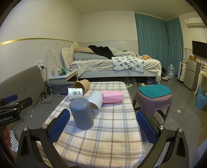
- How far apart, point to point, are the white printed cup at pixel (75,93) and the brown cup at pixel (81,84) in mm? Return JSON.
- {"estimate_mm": 87}
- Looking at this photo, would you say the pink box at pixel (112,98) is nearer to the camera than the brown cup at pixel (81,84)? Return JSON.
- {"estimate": true}
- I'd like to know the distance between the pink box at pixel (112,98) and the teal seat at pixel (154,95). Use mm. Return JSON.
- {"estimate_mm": 341}
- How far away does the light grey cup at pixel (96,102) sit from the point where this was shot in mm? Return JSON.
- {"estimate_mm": 309}
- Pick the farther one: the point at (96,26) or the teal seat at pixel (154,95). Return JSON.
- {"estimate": "point at (96,26)"}
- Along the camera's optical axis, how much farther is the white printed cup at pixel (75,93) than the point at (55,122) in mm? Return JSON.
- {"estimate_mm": 352}
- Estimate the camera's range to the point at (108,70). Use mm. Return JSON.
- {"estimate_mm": 1527}
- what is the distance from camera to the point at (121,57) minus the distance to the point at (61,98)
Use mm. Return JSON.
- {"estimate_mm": 736}
